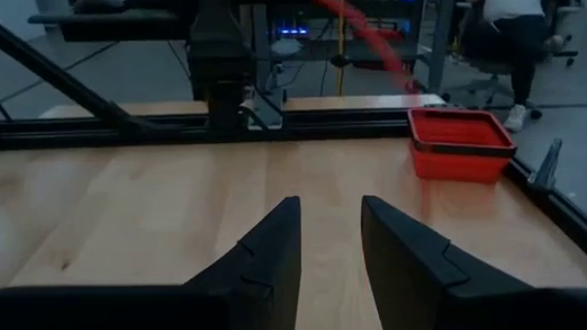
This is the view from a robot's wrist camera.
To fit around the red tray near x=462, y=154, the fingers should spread 4.4 inches.
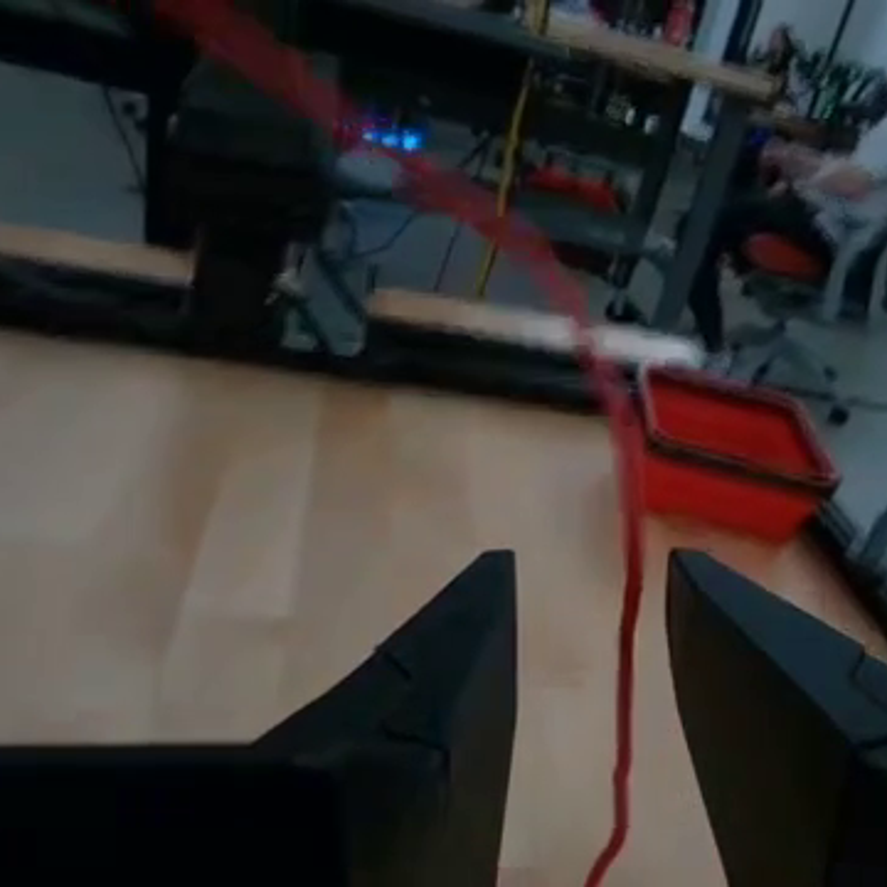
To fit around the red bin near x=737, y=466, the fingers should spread 4.4 inches.
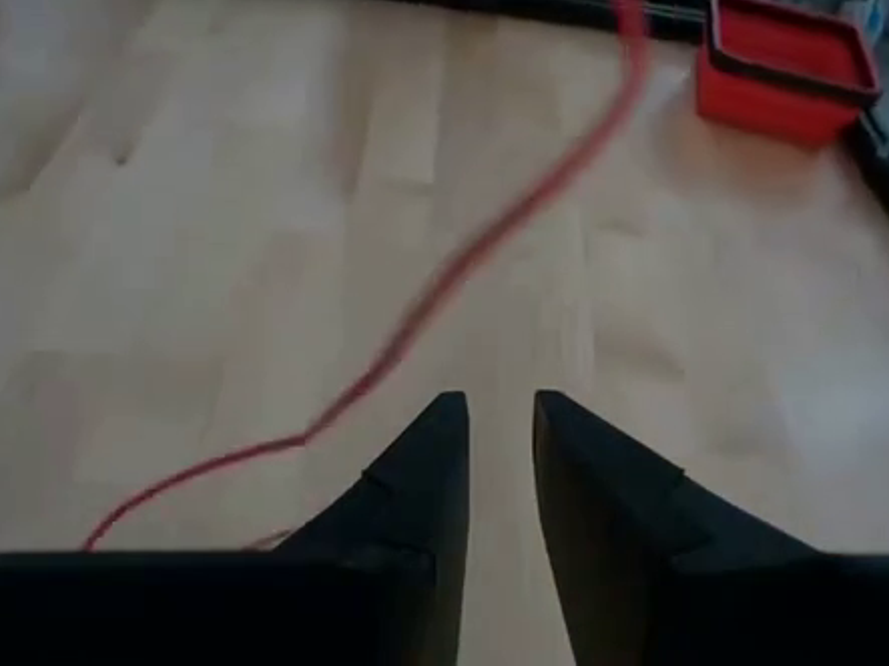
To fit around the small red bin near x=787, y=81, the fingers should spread 4.5 inches.
